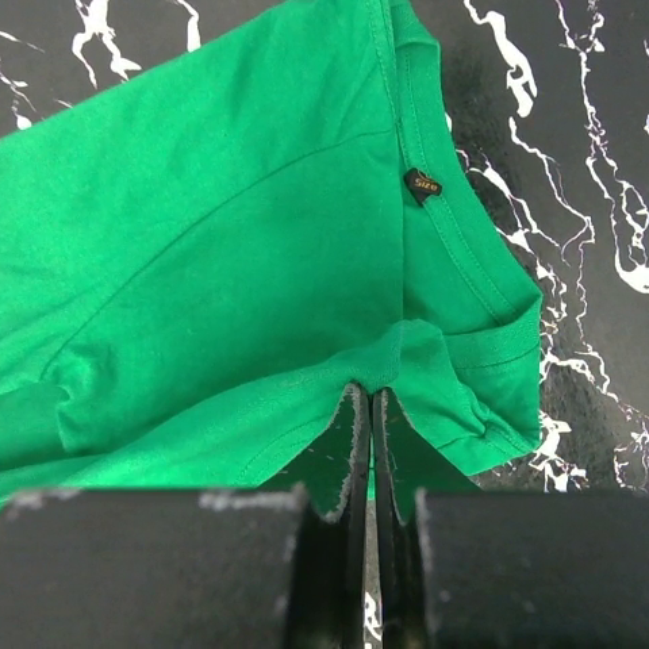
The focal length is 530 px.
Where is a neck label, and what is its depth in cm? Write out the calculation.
Pixel: (421, 184)
Opposite edges: (412, 169), (430, 196)
Apparent span = √((430 − 412)² + (196 − 169)²) = 32 px
True span ≈ 1.5 cm
Depth = focal length × true span ÷ apparent span = 530 × 1.5 ÷ 32 = 24.8 cm
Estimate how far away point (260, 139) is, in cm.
25.3
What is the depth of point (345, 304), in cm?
26.1
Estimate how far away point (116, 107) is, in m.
0.253
